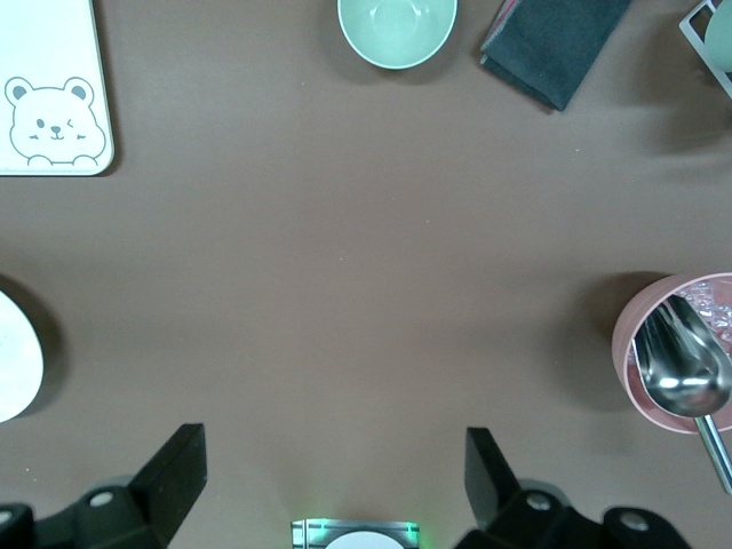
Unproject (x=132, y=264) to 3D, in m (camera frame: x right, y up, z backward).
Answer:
(-0.308, 0.015, -0.573)

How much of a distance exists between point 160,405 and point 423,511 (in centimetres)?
41.9

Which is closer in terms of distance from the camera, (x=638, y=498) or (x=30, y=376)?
(x=30, y=376)

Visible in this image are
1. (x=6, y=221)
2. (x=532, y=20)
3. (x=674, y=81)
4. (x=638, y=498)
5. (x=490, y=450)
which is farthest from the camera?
(x=638, y=498)

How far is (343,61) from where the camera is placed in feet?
1.658

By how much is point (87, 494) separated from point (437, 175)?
49.0 centimetres

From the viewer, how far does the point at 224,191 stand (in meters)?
0.547

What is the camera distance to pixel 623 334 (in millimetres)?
510

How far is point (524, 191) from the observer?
0.540 meters

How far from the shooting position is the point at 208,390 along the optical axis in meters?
0.619

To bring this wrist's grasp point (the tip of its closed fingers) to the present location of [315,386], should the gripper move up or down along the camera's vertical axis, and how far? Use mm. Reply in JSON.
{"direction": "down", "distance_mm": 92}

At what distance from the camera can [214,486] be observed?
661 mm

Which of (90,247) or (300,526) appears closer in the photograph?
(90,247)

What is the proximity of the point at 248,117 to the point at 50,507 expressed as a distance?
0.664m

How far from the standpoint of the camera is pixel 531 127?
52.0 cm

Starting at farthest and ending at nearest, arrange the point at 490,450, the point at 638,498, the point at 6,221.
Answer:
the point at 638,498 > the point at 6,221 > the point at 490,450

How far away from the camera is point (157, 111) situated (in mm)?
523

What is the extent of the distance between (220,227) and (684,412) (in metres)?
0.602

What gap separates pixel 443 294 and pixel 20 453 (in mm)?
664

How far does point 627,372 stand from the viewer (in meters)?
0.521

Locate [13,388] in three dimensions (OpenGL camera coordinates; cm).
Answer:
(-48.1, -15.2, -59.3)

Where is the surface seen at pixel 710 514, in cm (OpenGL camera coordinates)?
(51.0, -35.5, -65.7)

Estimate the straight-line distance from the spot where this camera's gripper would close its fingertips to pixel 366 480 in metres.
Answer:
0.546

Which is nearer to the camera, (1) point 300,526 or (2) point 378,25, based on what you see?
(2) point 378,25

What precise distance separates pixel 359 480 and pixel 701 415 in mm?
447

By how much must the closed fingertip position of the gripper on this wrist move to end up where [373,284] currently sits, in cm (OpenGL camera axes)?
(1.7, 5.0, -41.0)

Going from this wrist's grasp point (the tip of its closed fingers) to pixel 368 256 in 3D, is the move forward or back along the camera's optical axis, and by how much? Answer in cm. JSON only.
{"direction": "forward", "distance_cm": 40.1}
